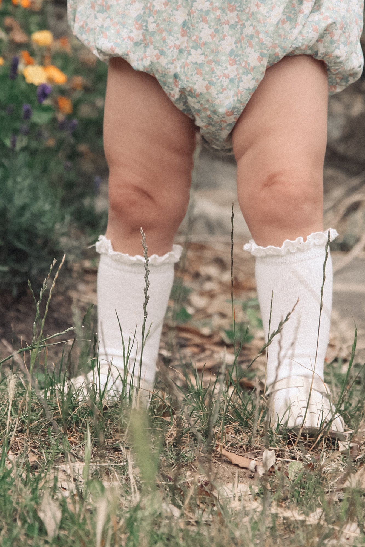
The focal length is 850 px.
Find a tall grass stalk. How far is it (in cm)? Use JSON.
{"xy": [144, 307], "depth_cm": 59.8}
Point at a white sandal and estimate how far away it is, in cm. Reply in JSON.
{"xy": [298, 403], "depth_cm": 68.1}
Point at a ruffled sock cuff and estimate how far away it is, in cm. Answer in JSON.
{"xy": [291, 244], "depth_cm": 69.1}
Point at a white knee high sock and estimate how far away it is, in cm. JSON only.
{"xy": [130, 310], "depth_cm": 75.7}
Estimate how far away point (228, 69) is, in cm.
69.0
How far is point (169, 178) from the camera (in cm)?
74.1
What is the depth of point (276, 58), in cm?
67.4
